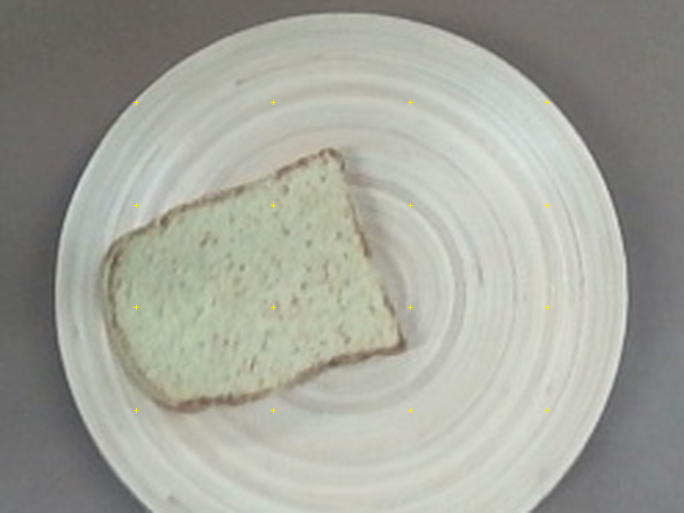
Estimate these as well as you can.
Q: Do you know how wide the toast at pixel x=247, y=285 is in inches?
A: Approximately 6 in.
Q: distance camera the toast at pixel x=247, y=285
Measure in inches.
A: About 23 in from the camera.
